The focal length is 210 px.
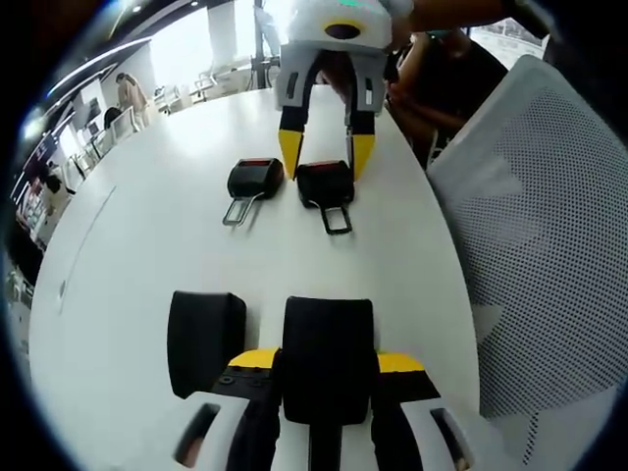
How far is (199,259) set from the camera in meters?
0.154

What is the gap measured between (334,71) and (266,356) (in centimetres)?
23.7

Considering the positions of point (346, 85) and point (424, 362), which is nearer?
point (424, 362)

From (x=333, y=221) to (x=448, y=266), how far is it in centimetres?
10.9

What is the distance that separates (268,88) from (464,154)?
571 millimetres

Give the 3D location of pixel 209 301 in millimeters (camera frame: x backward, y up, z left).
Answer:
(-107, -31, 67)

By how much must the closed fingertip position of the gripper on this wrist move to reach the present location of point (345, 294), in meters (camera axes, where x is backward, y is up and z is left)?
(-0.026, 0.026, -0.013)

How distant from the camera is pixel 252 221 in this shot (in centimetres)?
17.6

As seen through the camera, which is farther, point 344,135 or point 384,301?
point 344,135

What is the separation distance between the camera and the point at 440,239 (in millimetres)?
169

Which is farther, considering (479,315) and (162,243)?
(162,243)

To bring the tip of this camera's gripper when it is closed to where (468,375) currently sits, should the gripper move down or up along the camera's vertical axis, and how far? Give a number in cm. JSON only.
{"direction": "down", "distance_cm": 3.6}

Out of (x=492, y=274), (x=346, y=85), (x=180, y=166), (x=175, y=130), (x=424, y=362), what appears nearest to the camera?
(x=424, y=362)

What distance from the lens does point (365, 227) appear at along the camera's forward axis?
0.174 metres

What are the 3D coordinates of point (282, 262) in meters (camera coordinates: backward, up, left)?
(-0.155, -0.011, 0.030)

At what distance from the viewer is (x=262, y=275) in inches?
5.86

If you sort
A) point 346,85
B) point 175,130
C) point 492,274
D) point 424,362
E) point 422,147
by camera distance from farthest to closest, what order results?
point 422,147 → point 175,130 → point 346,85 → point 492,274 → point 424,362

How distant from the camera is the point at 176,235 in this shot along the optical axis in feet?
0.551

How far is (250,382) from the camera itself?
0.224 ft

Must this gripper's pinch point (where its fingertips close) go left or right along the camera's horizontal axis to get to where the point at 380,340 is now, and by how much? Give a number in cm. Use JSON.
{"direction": "right", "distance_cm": 3.5}

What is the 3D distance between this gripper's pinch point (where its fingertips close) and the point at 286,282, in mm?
55

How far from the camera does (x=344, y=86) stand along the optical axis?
0.521 ft

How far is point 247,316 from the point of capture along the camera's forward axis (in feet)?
0.432

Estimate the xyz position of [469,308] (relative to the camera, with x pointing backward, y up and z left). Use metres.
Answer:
(-0.134, -0.049, -0.120)

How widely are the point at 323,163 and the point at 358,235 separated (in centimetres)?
7.8

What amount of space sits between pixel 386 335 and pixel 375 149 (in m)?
0.222

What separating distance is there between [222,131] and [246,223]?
238 millimetres
